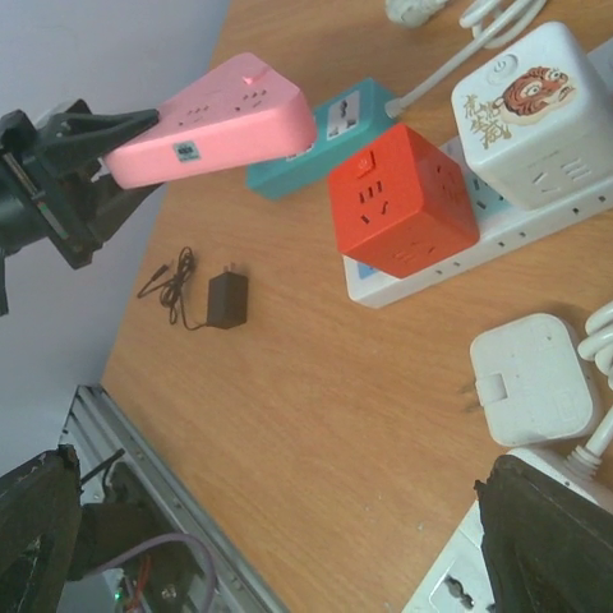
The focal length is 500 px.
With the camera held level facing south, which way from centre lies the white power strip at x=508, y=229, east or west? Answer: west
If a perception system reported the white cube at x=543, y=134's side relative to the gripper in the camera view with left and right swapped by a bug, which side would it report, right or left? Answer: left
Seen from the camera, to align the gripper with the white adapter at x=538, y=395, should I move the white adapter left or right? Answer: left
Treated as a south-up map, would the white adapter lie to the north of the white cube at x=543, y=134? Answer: yes
